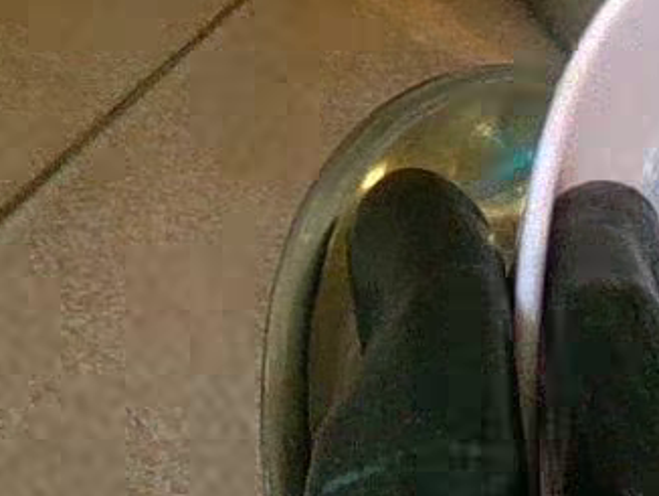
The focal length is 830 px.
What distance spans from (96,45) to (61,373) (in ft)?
0.216

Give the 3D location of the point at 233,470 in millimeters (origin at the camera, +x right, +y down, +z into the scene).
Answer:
(-14, 34, 130)

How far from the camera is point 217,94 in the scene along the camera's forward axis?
167 millimetres

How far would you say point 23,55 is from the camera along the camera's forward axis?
153mm

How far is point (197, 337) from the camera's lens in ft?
0.456

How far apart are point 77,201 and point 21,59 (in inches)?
1.19

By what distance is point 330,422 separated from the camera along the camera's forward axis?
66mm

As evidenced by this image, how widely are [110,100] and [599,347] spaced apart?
115 mm

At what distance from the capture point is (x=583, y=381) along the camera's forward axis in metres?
0.064

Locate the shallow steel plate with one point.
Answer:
[411, 156]

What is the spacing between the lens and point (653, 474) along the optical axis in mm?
56

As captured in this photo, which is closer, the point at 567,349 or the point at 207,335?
the point at 567,349

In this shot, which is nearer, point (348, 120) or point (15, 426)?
point (15, 426)

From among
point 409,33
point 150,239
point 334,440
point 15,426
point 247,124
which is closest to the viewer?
point 334,440

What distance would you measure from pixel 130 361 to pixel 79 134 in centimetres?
4.3

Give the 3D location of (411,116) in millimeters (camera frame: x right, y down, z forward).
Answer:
(14, -22, 135)

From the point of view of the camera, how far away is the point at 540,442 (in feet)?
0.225

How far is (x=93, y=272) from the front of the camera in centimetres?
13.8
